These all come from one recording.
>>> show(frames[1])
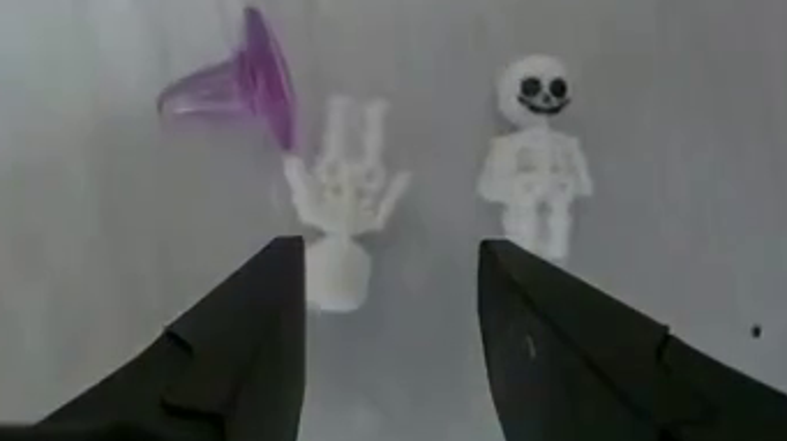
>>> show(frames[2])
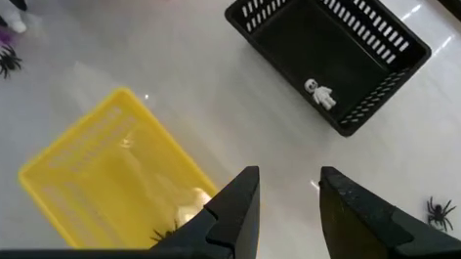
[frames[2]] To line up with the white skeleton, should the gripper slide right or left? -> right
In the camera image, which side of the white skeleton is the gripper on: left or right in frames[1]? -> left
